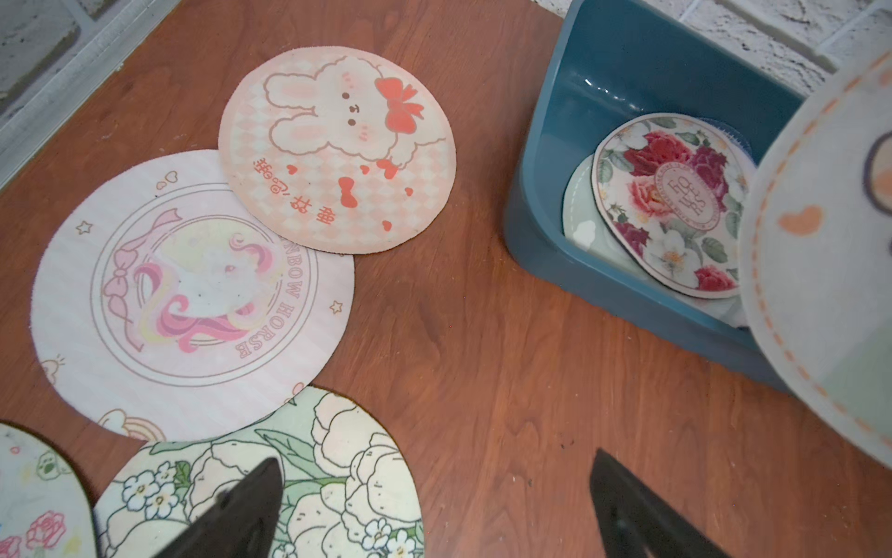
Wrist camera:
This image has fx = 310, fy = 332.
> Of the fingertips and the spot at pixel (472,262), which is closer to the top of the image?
The spot at pixel (472,262)
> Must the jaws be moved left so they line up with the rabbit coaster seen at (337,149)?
Yes
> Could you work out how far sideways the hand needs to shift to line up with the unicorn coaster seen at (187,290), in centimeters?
Left by 15.7cm
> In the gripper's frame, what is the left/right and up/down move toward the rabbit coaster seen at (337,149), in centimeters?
Left by 7.9cm / up by 6.7cm
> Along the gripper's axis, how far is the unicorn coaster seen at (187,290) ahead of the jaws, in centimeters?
About 11.0cm
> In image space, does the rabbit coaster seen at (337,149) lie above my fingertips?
Yes
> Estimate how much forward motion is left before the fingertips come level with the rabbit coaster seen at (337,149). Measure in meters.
About 0.198m
